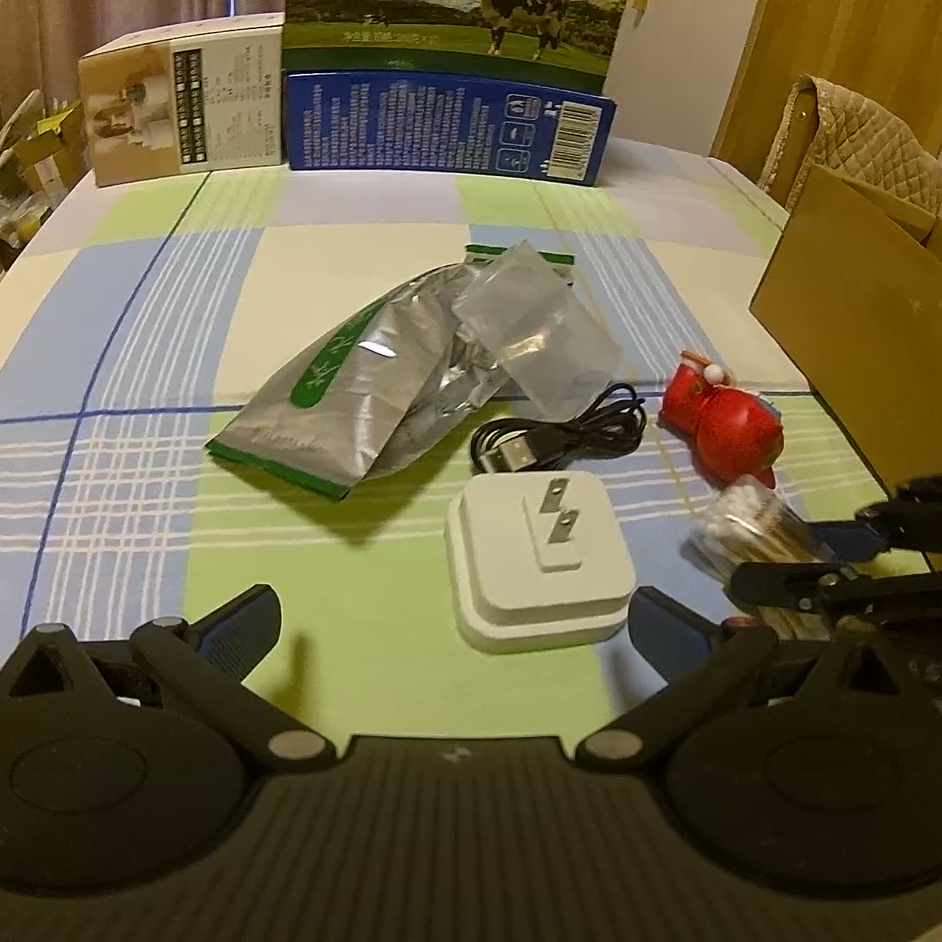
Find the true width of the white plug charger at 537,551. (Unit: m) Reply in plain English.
The white plug charger at 537,551 is approximately 0.062 meters in width.
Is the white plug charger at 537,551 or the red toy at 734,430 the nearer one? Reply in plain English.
Between the white plug charger at 537,551 and the red toy at 734,430, the one closer to the camera is the white plug charger.
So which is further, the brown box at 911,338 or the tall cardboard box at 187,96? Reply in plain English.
Of the brown box at 911,338 and the tall cardboard box at 187,96, the one with the larger depth is the tall cardboard box.
